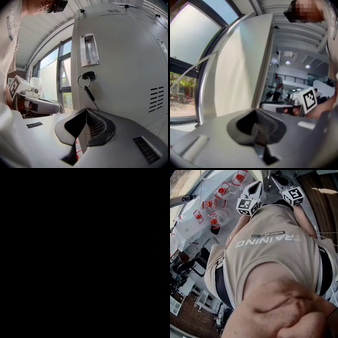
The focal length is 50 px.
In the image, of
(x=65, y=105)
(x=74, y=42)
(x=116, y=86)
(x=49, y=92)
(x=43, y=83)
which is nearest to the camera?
(x=116, y=86)

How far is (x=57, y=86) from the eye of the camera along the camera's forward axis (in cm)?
111.0

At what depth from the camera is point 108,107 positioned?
3.97 inches

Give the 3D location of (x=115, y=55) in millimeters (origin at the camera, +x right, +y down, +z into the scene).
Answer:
(75, -69, 98)

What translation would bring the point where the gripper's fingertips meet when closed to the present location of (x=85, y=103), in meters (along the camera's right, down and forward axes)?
(0.004, -0.003, 0.016)

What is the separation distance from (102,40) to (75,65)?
4.26 inches

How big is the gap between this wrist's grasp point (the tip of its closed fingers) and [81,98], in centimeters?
2.6

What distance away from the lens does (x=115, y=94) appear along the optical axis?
9.6 centimetres

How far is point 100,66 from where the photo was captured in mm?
112

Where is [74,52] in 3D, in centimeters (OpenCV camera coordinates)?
(-3.1, -10.2, 14.5)

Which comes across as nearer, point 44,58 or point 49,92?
point 49,92

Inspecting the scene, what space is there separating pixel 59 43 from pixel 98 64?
1.866 metres

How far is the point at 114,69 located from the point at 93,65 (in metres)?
0.053

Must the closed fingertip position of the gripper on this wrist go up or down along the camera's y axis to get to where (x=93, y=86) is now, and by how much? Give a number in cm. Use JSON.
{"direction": "up", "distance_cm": 4.6}

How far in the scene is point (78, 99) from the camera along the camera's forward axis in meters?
0.132

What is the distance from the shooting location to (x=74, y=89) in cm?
13.7

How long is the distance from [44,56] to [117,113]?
2.796 metres

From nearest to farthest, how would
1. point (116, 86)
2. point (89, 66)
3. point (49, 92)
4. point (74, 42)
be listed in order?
point (116, 86) < point (89, 66) < point (74, 42) < point (49, 92)

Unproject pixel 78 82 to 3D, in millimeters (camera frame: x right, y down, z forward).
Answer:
(-15, -3, 130)

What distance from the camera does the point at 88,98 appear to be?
0.120 m

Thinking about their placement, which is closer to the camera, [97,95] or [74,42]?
[97,95]

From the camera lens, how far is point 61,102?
116.3 cm

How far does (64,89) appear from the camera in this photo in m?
1.096

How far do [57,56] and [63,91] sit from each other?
3.253 ft

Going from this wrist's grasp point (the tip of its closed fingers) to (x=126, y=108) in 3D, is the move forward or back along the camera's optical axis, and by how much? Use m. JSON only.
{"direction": "back", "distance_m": 0.023}

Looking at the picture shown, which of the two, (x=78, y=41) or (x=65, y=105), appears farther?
(x=65, y=105)

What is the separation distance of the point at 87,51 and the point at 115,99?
14.5cm
